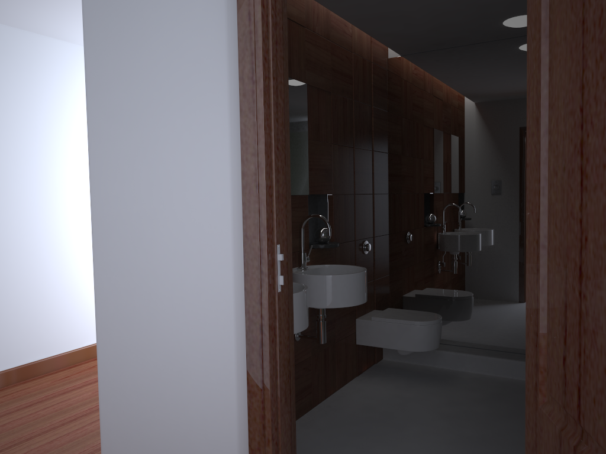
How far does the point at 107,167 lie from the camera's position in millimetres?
1862

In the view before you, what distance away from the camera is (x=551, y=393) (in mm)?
1002

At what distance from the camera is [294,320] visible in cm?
214

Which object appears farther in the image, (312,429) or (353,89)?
(353,89)

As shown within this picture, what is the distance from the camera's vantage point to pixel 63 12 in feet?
11.0

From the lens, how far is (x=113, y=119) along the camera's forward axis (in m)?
1.83

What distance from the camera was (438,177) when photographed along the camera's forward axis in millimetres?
3902

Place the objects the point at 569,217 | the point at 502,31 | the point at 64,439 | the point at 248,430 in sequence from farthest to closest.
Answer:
the point at 502,31 > the point at 64,439 > the point at 248,430 > the point at 569,217

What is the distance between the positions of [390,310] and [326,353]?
73cm

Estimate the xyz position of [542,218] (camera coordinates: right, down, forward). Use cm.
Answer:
(47, -2, 103)

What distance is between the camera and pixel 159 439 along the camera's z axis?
181 cm

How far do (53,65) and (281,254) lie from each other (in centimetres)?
325

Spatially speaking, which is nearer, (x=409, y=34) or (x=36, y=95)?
(x=409, y=34)

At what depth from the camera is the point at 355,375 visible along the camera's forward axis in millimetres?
3641

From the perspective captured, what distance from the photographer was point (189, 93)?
1.65 metres

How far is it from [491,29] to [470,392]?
7.69 ft

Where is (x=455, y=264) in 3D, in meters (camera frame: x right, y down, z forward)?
(1.13, 0.28, 3.88)

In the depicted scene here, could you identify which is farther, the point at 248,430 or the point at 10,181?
the point at 10,181

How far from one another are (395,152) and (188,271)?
2698mm

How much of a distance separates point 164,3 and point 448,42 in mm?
2557

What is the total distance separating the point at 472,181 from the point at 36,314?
329 cm

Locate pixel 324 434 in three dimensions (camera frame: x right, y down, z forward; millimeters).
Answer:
(111, 1101, 2778)

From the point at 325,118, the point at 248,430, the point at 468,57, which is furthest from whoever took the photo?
the point at 468,57
